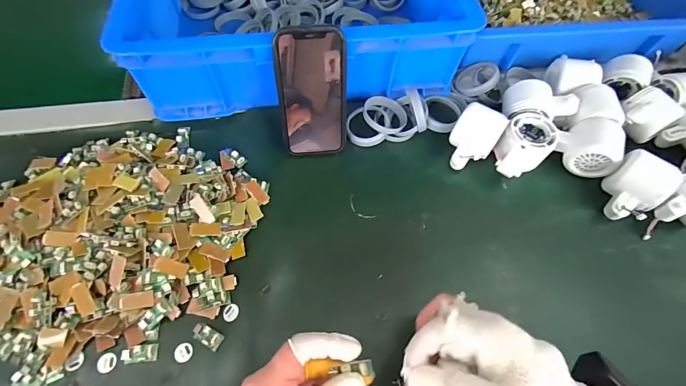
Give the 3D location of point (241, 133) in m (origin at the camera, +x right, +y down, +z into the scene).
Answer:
(-0.136, -0.080, 0.454)

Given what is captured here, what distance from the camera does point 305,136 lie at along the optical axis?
0.426 metres

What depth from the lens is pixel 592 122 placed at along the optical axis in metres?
0.424

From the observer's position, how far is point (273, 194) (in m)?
0.407

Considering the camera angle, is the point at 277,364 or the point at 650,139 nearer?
the point at 277,364

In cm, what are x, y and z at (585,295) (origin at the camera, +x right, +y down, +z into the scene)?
(27.1, 11.5, 38.7)

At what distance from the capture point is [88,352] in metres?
0.329

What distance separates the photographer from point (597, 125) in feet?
1.380

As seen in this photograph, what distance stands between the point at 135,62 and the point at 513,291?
1.637 ft

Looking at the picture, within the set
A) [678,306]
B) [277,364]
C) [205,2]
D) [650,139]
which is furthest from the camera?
[205,2]

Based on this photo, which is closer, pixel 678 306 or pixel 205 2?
pixel 678 306

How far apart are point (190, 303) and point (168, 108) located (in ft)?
0.843

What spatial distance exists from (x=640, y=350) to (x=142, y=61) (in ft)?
2.001

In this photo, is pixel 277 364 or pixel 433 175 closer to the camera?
pixel 277 364

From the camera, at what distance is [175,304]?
1.131ft

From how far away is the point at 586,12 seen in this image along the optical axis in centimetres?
57.7

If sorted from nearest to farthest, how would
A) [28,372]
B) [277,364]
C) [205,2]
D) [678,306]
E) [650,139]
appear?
[277,364], [28,372], [678,306], [650,139], [205,2]

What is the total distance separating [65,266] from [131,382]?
136 millimetres

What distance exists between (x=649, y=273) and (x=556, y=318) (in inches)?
4.51

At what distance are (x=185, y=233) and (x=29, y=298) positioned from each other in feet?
0.522

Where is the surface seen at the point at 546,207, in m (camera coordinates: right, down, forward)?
(0.251, 0.019, 0.428)

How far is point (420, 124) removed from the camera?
0.433 m

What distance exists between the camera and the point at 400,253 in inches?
15.87
